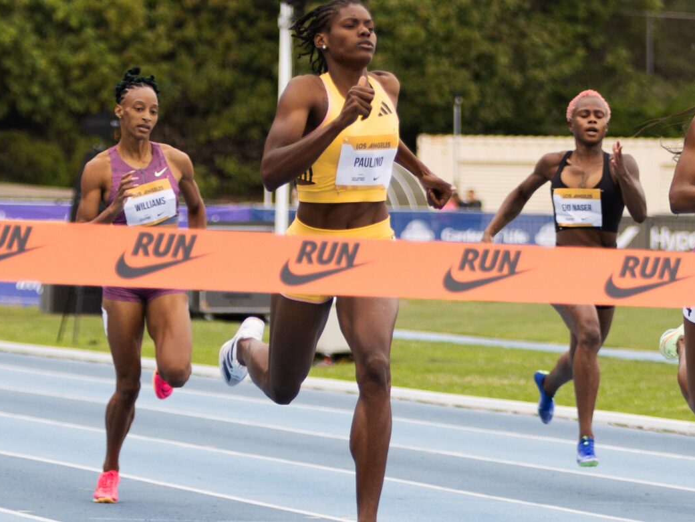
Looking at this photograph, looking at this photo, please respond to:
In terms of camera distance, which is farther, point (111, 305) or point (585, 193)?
point (585, 193)

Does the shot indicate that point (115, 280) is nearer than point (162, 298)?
Yes

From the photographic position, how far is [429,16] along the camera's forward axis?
48.6 metres

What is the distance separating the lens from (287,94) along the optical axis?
598 centimetres

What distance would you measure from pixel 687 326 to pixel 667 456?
3.68 m

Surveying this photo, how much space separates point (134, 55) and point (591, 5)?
19411 millimetres

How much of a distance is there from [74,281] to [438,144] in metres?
37.1

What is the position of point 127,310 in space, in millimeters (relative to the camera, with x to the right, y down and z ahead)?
(-1160, 262, 7412)

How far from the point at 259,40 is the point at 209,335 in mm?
32989

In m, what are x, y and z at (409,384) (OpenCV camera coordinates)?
(0.61, 1.22, 13.89)

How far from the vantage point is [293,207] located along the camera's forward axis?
91.1 feet

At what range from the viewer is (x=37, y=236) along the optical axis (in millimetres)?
5771

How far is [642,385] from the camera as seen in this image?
1389 cm

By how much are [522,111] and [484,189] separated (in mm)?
11824

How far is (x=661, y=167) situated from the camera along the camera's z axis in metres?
42.0

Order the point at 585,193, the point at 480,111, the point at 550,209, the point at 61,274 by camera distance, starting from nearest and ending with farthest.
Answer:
the point at 61,274 → the point at 585,193 → the point at 550,209 → the point at 480,111

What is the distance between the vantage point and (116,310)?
740 cm

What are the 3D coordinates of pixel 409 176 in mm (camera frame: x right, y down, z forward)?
(1434, -1962, 32695)

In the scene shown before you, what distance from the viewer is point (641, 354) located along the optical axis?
695 inches

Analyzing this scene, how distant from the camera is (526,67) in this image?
53505 mm

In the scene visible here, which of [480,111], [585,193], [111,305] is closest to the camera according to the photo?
[111,305]

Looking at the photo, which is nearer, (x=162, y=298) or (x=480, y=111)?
(x=162, y=298)

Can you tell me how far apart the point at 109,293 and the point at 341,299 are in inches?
73.7
